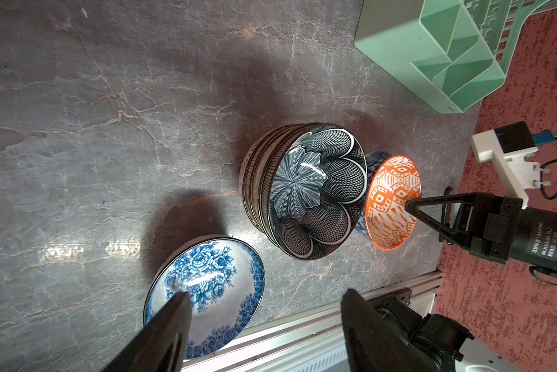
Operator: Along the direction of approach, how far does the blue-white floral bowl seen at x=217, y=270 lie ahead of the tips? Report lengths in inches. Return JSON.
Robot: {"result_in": 5}
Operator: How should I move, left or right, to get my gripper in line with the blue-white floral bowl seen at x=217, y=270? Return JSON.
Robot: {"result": "left"}
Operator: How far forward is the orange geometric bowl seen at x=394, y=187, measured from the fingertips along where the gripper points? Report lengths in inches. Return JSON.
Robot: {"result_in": 9}
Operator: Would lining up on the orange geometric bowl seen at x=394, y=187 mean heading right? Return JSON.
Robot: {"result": true}
